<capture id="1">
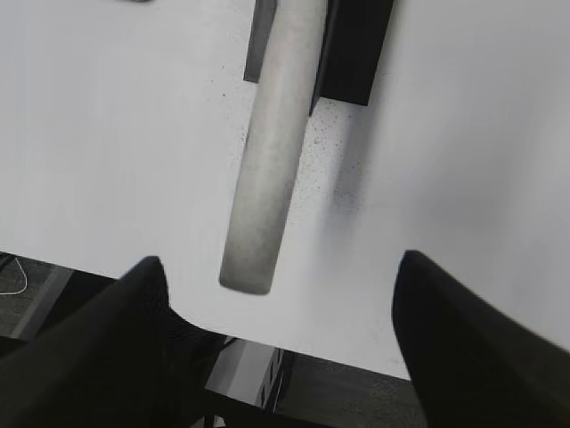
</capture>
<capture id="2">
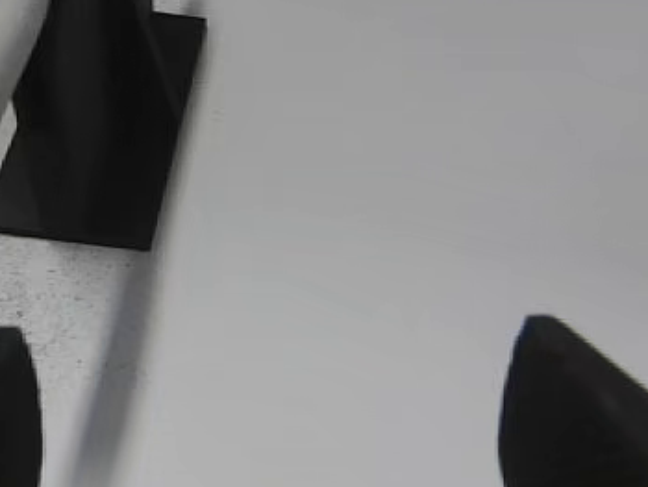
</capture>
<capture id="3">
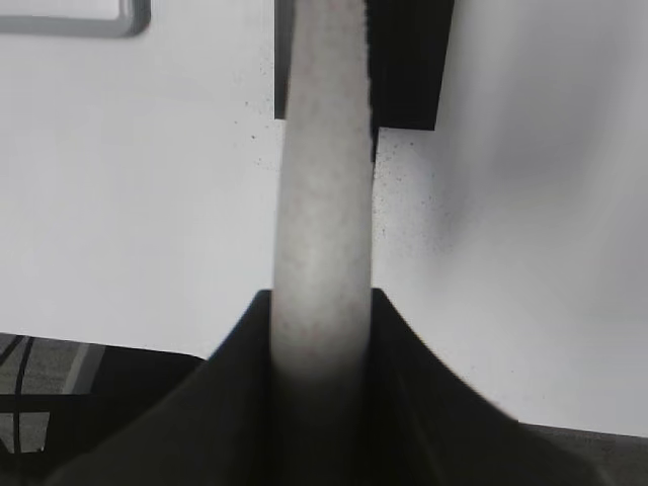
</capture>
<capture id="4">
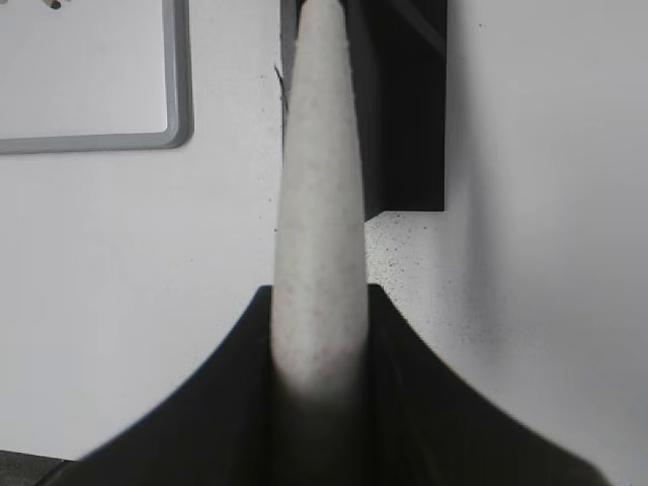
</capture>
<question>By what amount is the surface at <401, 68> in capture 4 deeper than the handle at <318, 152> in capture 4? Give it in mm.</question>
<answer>149</answer>
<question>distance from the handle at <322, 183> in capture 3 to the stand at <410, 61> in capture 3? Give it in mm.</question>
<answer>164</answer>
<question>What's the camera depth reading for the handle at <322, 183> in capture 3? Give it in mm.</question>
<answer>83</answer>
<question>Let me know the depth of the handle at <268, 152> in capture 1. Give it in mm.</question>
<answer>137</answer>
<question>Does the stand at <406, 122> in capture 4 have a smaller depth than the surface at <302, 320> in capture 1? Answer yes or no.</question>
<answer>yes</answer>
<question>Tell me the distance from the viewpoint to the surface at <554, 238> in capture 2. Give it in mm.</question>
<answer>439</answer>
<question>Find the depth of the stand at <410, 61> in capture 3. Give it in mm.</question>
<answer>227</answer>
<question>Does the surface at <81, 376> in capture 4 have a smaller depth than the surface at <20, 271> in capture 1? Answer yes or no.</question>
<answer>yes</answer>
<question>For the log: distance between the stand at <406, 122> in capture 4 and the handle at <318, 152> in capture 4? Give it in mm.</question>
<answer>162</answer>
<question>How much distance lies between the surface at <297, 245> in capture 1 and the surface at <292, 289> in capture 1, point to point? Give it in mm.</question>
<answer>35</answer>
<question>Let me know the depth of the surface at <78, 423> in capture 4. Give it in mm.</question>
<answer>312</answer>
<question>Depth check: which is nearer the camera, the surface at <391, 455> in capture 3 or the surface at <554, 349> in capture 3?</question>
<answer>surface at <391, 455> in capture 3</answer>
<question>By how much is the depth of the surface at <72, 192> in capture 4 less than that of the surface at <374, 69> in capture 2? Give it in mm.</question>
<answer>196</answer>
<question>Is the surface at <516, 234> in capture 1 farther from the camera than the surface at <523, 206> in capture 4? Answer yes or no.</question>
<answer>yes</answer>
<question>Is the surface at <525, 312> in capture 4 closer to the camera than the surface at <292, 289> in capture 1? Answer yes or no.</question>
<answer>yes</answer>
